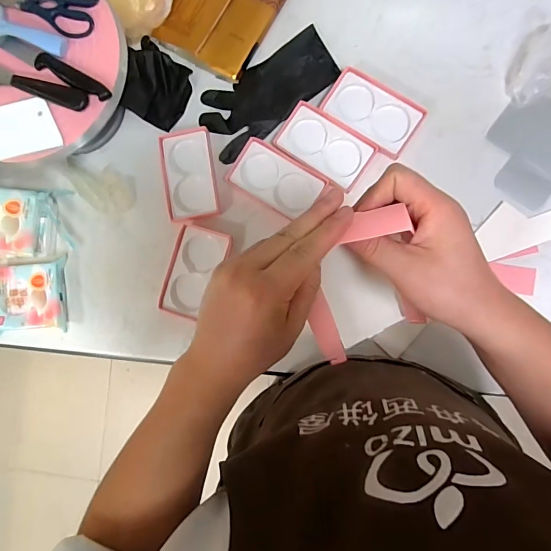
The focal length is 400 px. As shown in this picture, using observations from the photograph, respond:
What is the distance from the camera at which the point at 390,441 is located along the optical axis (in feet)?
1.021

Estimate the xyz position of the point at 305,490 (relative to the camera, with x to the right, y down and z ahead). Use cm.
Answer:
(2.0, 14.6, 28.1)

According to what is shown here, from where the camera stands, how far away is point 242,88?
2.143ft

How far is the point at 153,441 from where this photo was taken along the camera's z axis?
12.47 inches

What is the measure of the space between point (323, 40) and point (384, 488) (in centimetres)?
64.3

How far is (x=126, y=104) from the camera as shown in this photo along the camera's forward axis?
0.666 m

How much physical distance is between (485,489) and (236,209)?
509 mm

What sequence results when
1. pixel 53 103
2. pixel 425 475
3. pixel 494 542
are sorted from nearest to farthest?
1. pixel 494 542
2. pixel 425 475
3. pixel 53 103

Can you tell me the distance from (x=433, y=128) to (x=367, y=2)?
8.94 inches

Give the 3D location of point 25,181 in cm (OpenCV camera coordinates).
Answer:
(-42.8, -16.2, 66.5)

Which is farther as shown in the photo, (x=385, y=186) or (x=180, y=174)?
(x=180, y=174)

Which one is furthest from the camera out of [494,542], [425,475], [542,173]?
[542,173]

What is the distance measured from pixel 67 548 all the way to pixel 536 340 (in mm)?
377

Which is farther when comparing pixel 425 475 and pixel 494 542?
pixel 425 475

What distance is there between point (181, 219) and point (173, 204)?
1.06 inches

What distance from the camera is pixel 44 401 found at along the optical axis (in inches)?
62.34

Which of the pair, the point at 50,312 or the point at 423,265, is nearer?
the point at 423,265

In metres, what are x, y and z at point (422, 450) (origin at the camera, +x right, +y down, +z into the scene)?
(0.105, 0.125, 0.298)

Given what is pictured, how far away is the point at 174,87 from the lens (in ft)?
2.170

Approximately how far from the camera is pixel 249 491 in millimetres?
286

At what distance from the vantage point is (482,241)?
2.015 ft

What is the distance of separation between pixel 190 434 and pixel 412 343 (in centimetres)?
41.3

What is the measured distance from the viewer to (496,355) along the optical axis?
0.306m
